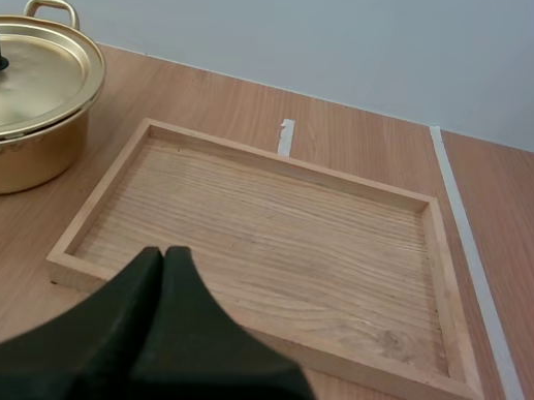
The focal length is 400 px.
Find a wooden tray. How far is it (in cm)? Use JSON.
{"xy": [326, 260], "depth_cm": 29.0}
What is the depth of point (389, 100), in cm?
45.3
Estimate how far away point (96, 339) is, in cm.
6.2
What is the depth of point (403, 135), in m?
0.437
